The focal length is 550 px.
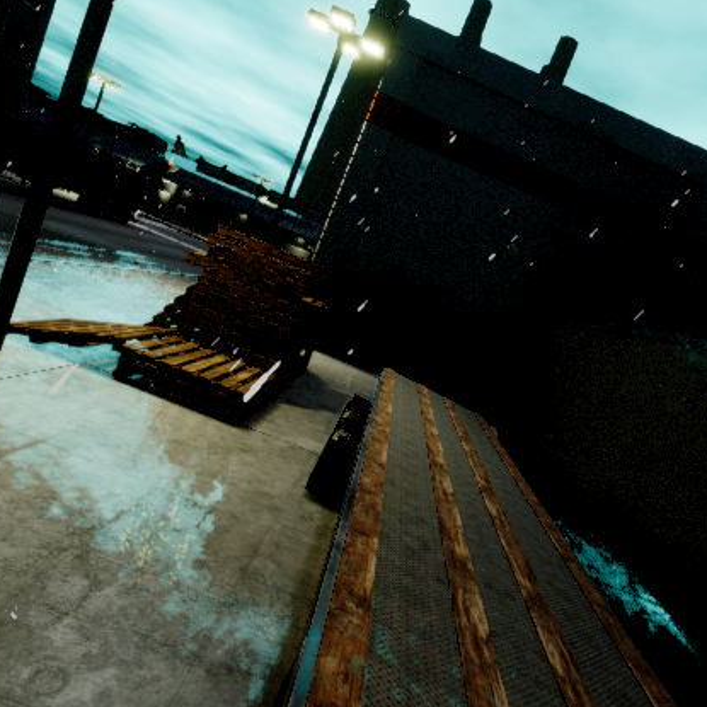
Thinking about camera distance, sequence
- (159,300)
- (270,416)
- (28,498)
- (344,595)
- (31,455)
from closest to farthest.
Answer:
(344,595) < (28,498) < (31,455) < (270,416) < (159,300)

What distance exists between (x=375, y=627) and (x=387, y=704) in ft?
1.35

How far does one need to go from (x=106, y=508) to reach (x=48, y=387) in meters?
2.92

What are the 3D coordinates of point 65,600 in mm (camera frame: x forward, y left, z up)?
(3923, 1933, -1691)

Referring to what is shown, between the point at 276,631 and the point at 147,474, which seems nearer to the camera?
the point at 276,631

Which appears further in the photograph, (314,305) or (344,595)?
(314,305)

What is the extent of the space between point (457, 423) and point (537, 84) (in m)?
13.8

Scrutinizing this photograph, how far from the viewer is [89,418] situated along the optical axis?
694 centimetres

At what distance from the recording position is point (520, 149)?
17.5 meters

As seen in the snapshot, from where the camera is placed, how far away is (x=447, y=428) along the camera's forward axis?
7389 millimetres

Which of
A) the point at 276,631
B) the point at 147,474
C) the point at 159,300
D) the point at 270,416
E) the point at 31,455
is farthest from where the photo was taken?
the point at 159,300

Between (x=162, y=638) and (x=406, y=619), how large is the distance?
7.18ft

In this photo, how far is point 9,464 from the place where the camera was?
17.5 ft

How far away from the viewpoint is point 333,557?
2.72m

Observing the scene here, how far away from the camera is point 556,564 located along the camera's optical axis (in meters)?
4.14

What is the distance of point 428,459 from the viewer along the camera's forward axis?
212 inches

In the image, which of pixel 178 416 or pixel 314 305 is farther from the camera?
pixel 314 305

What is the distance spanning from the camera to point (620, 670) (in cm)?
294

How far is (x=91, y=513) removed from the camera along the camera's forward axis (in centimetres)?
502

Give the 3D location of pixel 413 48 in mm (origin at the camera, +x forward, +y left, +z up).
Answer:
(17272, -1960, 9562)

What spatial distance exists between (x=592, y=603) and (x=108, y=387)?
6949mm

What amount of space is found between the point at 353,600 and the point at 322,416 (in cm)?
844

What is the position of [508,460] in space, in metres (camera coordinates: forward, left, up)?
(7.20, -2.13, -1.47)
